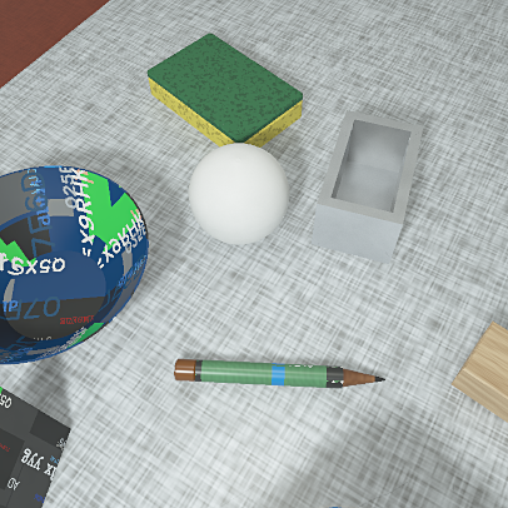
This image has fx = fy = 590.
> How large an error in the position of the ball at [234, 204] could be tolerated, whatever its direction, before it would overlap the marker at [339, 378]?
0.079 metres
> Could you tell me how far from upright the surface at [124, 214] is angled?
33 degrees
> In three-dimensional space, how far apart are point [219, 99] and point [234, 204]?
0.134 metres
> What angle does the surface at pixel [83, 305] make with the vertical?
90 degrees
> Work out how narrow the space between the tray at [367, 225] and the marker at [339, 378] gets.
0.087 metres
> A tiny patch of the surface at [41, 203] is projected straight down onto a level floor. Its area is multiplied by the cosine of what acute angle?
55 degrees
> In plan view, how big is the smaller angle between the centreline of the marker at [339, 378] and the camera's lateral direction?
3 degrees
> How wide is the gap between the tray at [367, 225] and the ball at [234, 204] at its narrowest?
0.020 metres
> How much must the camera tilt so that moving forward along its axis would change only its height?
32 degrees
